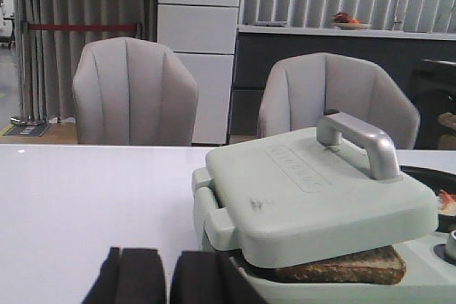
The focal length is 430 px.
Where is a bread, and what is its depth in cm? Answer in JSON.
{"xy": [380, 265], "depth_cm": 36.1}
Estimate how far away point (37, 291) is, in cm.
43.4
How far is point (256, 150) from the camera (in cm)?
52.7
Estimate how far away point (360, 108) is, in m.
1.38
